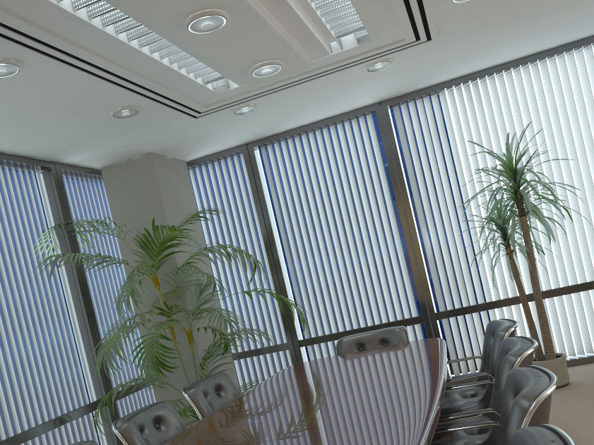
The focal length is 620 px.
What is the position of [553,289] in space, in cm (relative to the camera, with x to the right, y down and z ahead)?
(252, 66, 611)

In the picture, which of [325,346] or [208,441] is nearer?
[208,441]

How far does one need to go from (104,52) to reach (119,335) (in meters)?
2.14

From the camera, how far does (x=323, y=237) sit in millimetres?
6910

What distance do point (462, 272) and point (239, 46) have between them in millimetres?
3712

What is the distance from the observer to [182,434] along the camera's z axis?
337cm

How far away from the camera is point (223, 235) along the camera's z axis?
7.24 metres

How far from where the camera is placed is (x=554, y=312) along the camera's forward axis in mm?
6175

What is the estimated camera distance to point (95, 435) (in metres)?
5.53

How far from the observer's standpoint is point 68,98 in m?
4.45

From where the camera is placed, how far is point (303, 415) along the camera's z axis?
3.16 metres

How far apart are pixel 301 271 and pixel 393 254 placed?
3.47ft

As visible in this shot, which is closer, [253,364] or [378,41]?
[378,41]

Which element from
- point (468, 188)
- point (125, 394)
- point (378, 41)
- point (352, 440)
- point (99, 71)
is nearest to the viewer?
point (352, 440)

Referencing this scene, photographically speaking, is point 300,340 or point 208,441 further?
point 300,340

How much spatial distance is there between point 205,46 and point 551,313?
4416mm

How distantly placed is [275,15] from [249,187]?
11.6 feet

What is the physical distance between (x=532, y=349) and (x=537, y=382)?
743 mm

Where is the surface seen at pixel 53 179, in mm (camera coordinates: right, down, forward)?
(-2265, -395, 5849)

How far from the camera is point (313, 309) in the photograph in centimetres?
688

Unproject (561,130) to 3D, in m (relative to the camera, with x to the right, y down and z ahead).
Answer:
(2.57, -0.89, 6.21)

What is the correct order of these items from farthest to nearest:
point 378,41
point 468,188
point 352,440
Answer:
point 468,188 → point 378,41 → point 352,440

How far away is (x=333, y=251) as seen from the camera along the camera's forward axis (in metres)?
6.80
